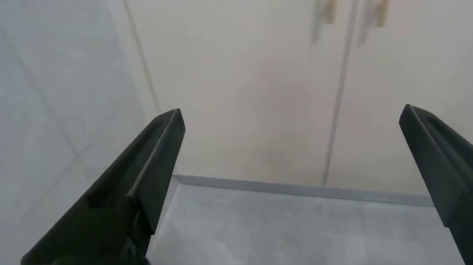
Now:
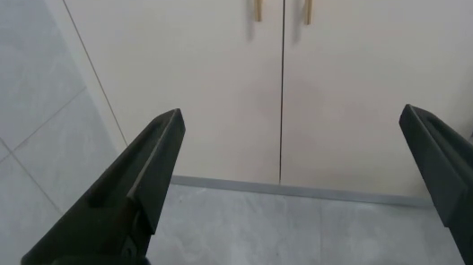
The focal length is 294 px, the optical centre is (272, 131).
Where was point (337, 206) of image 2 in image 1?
[374, 207]
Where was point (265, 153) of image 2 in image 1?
[312, 155]
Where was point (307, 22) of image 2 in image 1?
[379, 24]
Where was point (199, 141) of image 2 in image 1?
[246, 143]
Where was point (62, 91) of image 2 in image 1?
[118, 92]
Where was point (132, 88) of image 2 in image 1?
[185, 89]
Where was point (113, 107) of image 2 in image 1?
[162, 109]
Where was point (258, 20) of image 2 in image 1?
[329, 22]
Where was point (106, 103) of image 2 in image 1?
[155, 104]
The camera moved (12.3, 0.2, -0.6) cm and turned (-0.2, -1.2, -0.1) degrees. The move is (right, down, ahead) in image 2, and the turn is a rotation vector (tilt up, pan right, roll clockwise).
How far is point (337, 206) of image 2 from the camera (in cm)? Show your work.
In image 1: (374, 207)
Lens distortion: small
Corrected for the turn = (374, 207) rotated by (0.2, 1.2, 0.1) degrees = (381, 207)
Parallax in x = 381 - 337 = 44 px
Pixels from centre = 381 - 272 = 109 px
Depth = (focal length * move right - pixels from centre * move ahead) / parallax = (294 * 12.3 - 109 * (-0.6)) / 44 = (3616.2 - (-65.4)) / 44 = 3681.6 / 44 = 83.7 cm
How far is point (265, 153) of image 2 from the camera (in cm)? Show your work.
In image 1: (312, 155)
Lens distortion: small
Corrected for the turn = (312, 155) rotated by (0.2, 1.2, 0.1) degrees = (318, 154)
Parallax in x = 318 - 265 = 53 px
Pixels from centre = 318 - 272 = 46 px
Depth = (focal length * move right - pixels from centre * move ahead) / parallax = (294 * 12.3 - 46 * (-0.6)) / 53 = (3616.2 - (-27.6)) / 53 = 3643.8 / 53 = 68.8 cm
